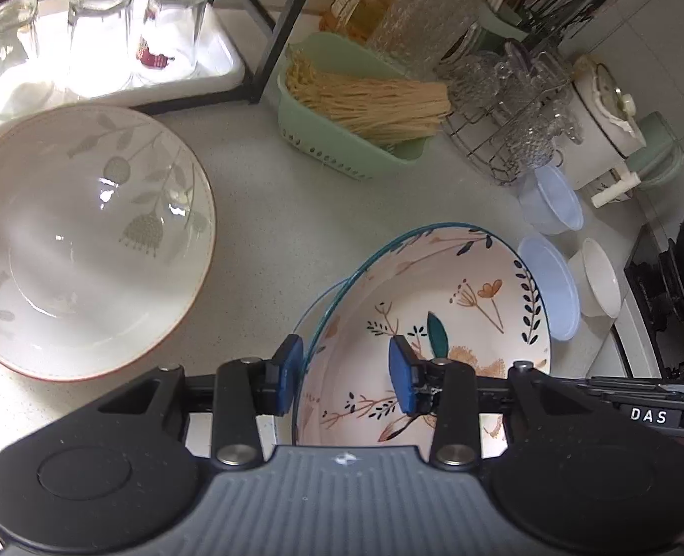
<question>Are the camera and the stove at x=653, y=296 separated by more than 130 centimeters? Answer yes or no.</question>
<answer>no</answer>
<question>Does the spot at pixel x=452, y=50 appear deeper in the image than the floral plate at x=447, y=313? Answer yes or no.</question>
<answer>yes</answer>
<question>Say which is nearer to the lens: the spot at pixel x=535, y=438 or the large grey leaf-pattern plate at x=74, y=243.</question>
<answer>spot at pixel x=535, y=438</answer>
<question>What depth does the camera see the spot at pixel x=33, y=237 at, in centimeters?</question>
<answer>18.4</answer>
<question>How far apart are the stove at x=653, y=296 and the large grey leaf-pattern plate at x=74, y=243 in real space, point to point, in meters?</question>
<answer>1.052</answer>
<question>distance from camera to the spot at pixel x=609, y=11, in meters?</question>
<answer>0.677</answer>
